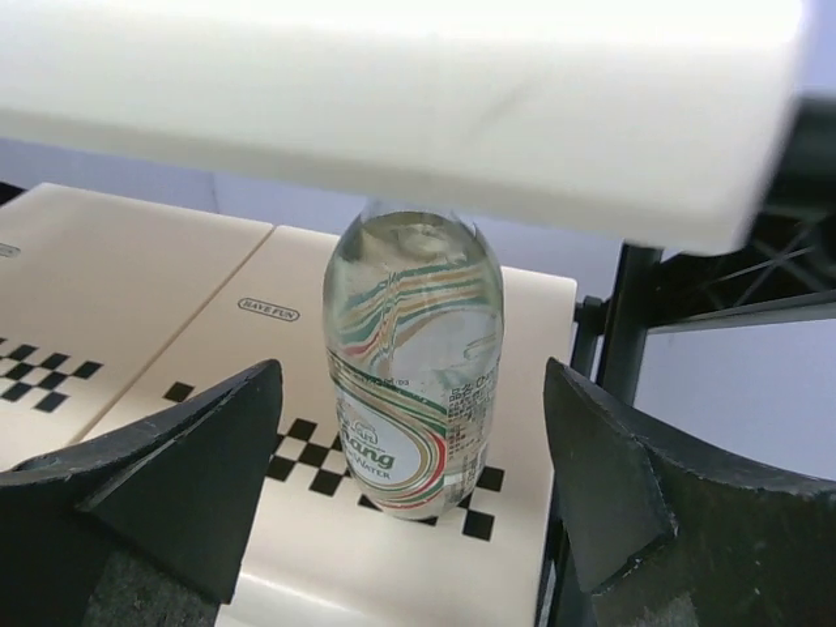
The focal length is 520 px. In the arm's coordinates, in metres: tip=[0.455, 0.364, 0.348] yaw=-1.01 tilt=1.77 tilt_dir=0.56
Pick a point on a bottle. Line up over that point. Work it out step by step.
Bottle: pixel (413, 316)
Going straight down, the gripper lands at: (414, 549)
Error right in the picture ≈ 0.001 m
Error up in the picture ≈ 0.016 m
Picture right, in the arm's axes = (cos(yaw), sin(yaw)) = (cos(-1.01), sin(-1.01)) = (0.532, -0.847)
Picture up, in the arm's axes = (-sin(yaw), cos(yaw)) = (0.847, 0.532)
Move = error right × picture right + error up × picture up = 0.001 × (0.532, -0.847) + 0.016 × (0.847, 0.532) = (0.014, 0.008) m
Target = tip + move = (0.455, 0.364) + (0.014, 0.008) = (0.469, 0.372) m
Distance to move = √(0.014² + 0.008²) = 0.016 m
Already lined up (within 0.02 m)? 0.016 < 0.02, so yes
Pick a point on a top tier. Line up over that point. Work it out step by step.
Top tier: pixel (628, 120)
Going straight down, the gripper lands at: (414, 549)
Error right in the picture ≈ 0.026 m
Error up in the picture ≈ -0.052 m (measured parallel to the ground, though from here the point appears above the landing spot)
Picture right, in the arm's axes = (cos(yaw), sin(yaw)) = (cos(-1.01), sin(-1.01)) = (0.532, -0.847)
Picture up, in the arm's axes = (-sin(yaw), cos(yaw)) = (0.847, 0.532)
Move = error right × picture right + error up × picture up = 0.026 × (0.532, -0.847) + (-0.052) × (0.847, 0.532) = (-0.030, -0.050) m
Target = tip + move = (0.455, 0.364) + (-0.030, -0.050) = (0.425, 0.314) m
Distance to move = √((-0.030)² + (-0.050)²) = 0.058 m
Already lined up (within 0.02 m)? 0.058 ≥ 0.02, so no
